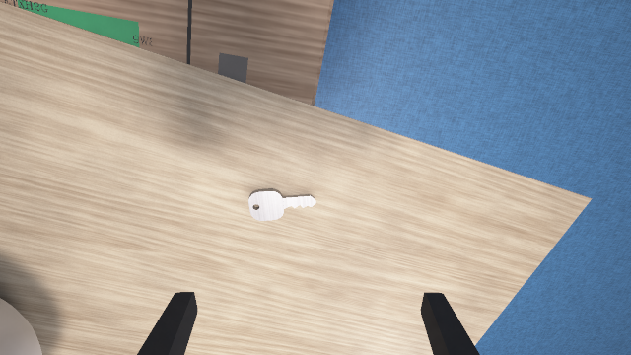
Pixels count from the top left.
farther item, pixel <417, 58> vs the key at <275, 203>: Pixel <417, 58>
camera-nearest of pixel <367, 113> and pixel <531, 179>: Pixel <531, 179>
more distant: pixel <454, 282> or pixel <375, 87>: Pixel <375, 87>
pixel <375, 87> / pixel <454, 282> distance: 77.5 cm
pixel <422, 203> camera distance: 23.3 cm
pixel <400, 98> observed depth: 99.1 cm
